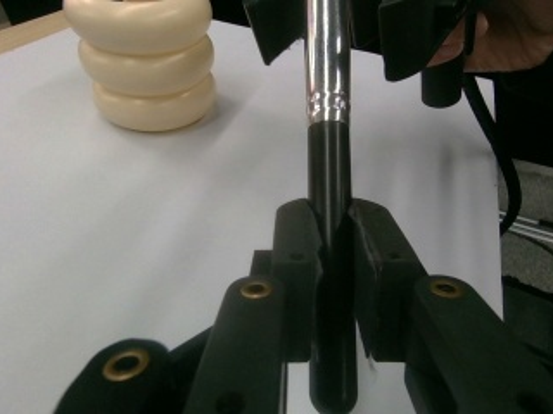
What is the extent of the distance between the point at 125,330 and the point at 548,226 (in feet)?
4.791

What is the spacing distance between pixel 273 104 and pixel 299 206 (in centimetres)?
29.0

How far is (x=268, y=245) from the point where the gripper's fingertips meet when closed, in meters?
0.127

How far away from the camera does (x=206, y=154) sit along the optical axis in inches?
11.87

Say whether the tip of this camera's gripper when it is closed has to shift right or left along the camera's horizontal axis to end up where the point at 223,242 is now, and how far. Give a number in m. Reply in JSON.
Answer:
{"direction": "left", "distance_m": 0.048}

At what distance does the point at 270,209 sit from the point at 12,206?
166 millimetres

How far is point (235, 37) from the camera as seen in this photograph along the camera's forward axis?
48.2 cm

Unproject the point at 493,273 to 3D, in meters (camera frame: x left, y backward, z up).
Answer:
(-0.138, -0.231, -0.042)

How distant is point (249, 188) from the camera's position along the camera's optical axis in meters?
0.276

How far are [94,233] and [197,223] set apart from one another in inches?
2.46

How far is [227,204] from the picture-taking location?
26.2 centimetres

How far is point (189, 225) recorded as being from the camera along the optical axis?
0.246 metres

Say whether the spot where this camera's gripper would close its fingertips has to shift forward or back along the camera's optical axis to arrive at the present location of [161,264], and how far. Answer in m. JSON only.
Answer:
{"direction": "forward", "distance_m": 0.109}

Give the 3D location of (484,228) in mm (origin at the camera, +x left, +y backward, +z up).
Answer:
(-149, -260, -15)

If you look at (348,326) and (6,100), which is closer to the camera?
(348,326)

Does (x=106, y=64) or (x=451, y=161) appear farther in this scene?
(x=451, y=161)

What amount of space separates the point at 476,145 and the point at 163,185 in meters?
0.277

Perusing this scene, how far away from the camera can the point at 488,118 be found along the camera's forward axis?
314mm

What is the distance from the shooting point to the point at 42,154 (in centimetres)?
28.7

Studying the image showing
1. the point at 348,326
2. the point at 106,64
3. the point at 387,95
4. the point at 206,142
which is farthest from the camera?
the point at 387,95

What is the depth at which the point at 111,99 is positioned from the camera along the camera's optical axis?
0.972 ft

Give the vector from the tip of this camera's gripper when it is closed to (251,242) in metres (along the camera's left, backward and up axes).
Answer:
(0.031, -0.126, -0.015)

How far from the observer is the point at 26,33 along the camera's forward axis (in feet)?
1.574

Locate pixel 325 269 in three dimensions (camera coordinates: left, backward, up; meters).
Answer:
(-0.012, -0.087, -0.015)

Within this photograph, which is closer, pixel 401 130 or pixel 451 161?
pixel 451 161

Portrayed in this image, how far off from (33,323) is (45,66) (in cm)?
30.3

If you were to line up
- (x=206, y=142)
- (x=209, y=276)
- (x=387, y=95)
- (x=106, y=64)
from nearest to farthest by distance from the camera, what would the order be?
(x=209, y=276) → (x=106, y=64) → (x=206, y=142) → (x=387, y=95)
